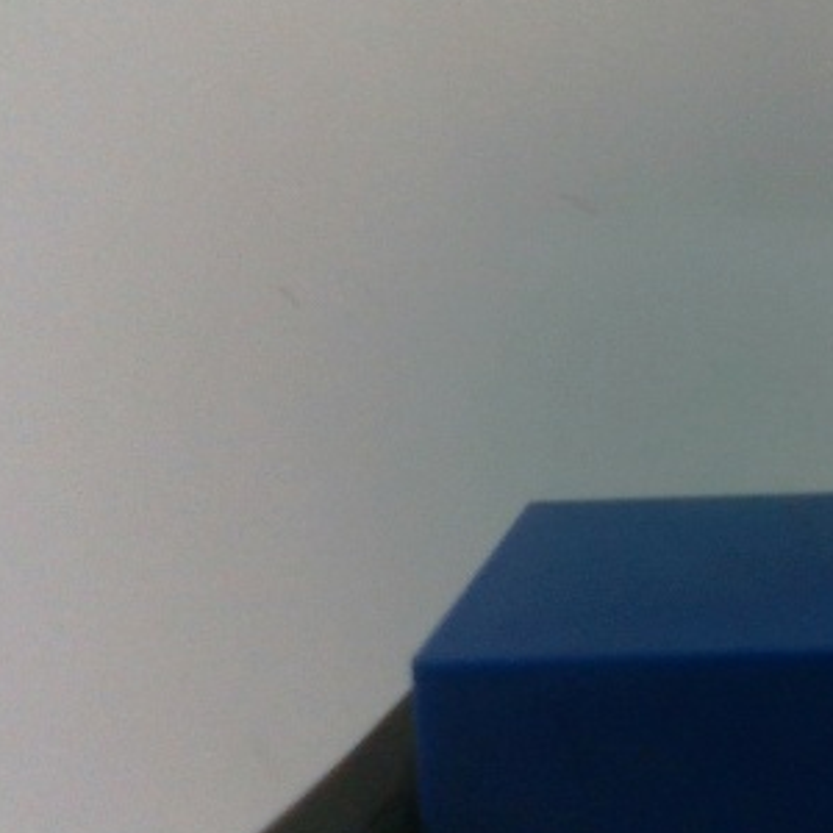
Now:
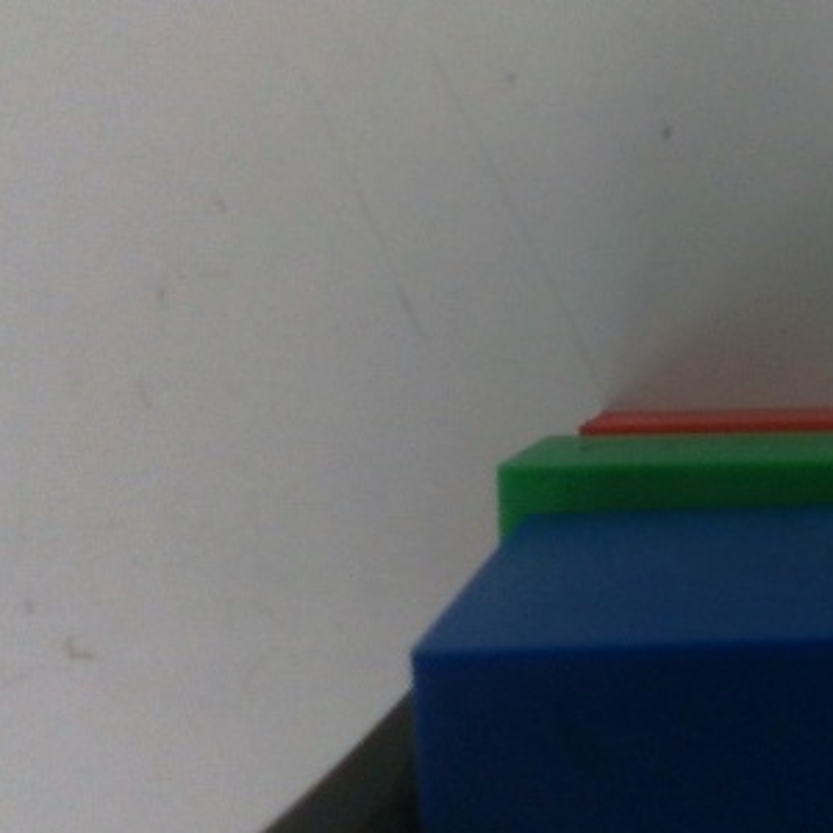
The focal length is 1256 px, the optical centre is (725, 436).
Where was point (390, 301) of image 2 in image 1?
out of view
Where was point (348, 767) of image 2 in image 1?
on the gripper
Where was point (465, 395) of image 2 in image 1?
out of view
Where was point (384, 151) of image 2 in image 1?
out of view
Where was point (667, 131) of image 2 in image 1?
out of view
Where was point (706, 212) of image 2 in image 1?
out of view
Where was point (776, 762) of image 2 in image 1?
moved
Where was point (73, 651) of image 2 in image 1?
out of view
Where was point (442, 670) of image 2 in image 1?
on the gripper
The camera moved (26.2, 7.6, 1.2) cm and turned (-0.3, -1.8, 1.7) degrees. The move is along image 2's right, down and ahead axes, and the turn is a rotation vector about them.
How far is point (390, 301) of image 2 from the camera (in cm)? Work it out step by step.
In image 1: out of view, so can't triangulate
Depth by eye ≈ 23.2 cm
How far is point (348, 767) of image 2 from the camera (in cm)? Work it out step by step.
In image 1: it moves with the camera, so can't triangulate
Depth by eye ≈ 9.9 cm
